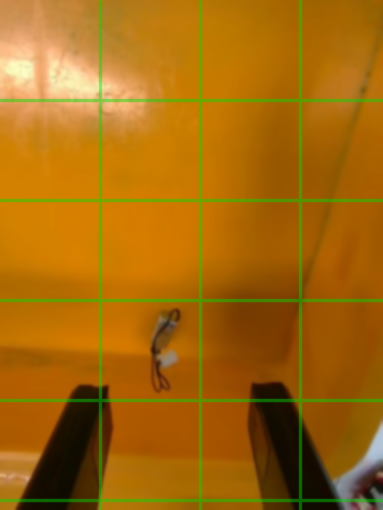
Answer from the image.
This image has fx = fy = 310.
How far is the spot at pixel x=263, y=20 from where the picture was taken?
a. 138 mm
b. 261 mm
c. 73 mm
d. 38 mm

a. 138 mm

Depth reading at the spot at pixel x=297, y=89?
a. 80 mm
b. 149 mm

b. 149 mm

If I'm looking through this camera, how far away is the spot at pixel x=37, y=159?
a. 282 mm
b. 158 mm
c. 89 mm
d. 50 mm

b. 158 mm

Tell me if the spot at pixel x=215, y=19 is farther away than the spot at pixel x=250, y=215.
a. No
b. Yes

a. No

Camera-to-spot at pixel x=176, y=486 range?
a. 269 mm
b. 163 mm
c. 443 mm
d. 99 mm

b. 163 mm

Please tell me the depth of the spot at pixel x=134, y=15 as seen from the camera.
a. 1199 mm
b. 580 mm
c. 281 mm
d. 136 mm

d. 136 mm

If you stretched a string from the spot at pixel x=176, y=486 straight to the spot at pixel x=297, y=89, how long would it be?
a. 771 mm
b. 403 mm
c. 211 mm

c. 211 mm

